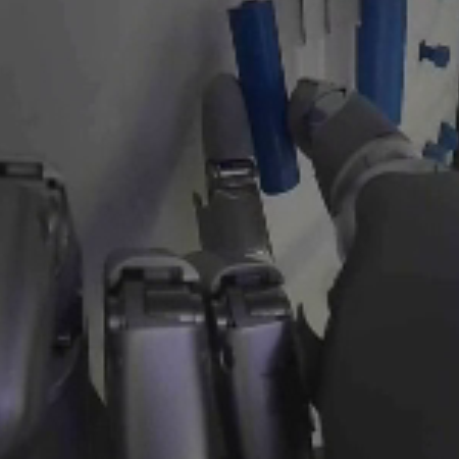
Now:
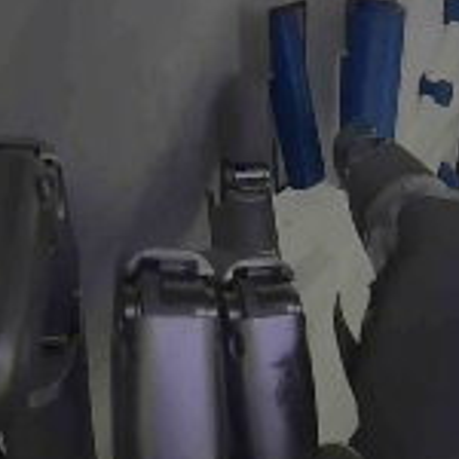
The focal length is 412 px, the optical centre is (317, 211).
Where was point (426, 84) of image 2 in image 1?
[426, 49]
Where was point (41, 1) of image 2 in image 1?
out of view
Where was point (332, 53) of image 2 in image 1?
[347, 26]
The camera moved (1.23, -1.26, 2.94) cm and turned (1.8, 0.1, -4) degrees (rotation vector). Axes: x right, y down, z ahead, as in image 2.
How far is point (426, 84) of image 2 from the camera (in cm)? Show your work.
In image 1: (426, 49)
Lens distortion: too large to triangulate
Estimated depth ≈ 24.7 cm
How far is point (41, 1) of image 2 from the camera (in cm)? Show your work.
In image 1: out of view, so can't triangulate
Estimated depth ≈ 8.0 cm
